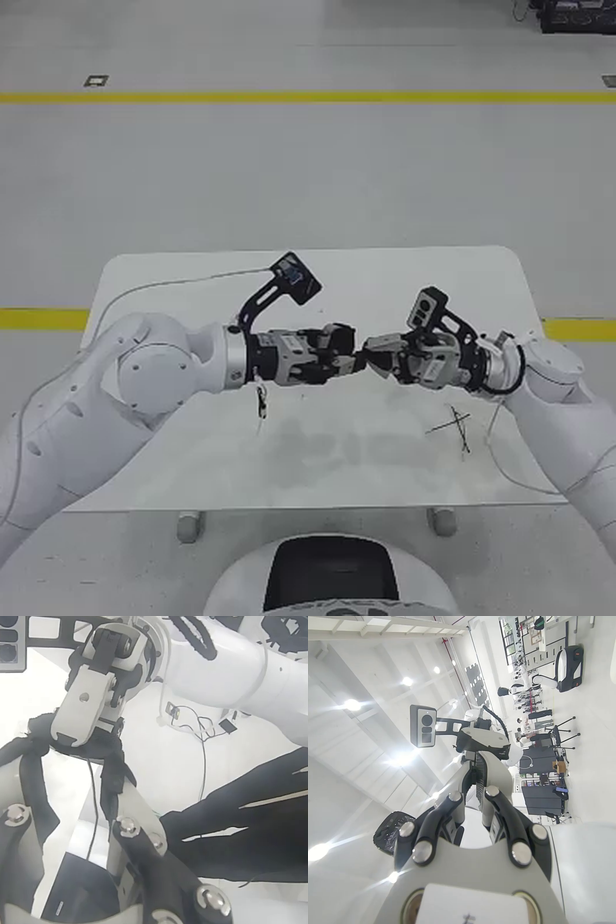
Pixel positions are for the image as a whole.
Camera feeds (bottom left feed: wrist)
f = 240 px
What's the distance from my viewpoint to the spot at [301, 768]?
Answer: About 0.836 m.
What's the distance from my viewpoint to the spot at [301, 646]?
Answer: About 2.935 m.
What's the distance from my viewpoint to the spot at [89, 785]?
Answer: About 0.502 m.
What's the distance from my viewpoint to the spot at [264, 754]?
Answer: About 2.575 m.
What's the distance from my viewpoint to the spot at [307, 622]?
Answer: About 2.821 m.
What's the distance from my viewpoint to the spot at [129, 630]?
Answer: About 0.172 m.
